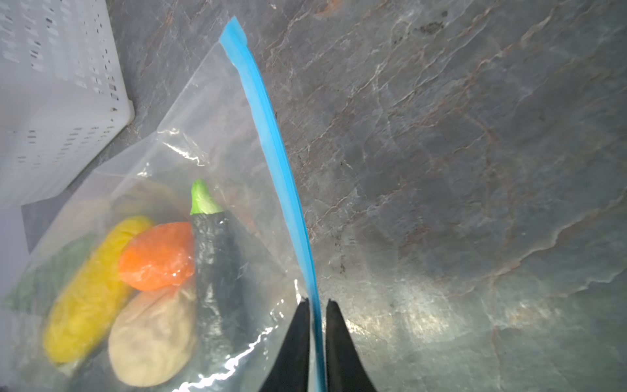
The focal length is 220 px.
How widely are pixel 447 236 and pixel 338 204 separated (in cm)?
6.6

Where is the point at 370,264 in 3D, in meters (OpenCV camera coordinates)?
(0.034, 0.046, 0.142)

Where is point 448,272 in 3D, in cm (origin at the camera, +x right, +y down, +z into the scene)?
(7.3, 4.4, 12.2)

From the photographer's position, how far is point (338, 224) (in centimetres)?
15.0

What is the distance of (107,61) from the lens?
0.779 feet

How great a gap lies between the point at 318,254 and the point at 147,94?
25.2 centimetres

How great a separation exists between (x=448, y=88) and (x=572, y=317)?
0.117 m

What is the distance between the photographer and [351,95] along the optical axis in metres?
0.141

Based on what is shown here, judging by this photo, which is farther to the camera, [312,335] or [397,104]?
[397,104]

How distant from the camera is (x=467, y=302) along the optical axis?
0.390ft

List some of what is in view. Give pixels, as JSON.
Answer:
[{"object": "blue zipper", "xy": [278, 149]}, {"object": "dark eggplant", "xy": [217, 265]}]

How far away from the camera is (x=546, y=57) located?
0.328ft

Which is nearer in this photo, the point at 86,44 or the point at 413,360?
the point at 413,360

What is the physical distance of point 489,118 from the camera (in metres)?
0.111

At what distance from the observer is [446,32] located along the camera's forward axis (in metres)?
0.116

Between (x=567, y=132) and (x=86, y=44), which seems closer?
(x=567, y=132)

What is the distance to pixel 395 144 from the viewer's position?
13.1 cm
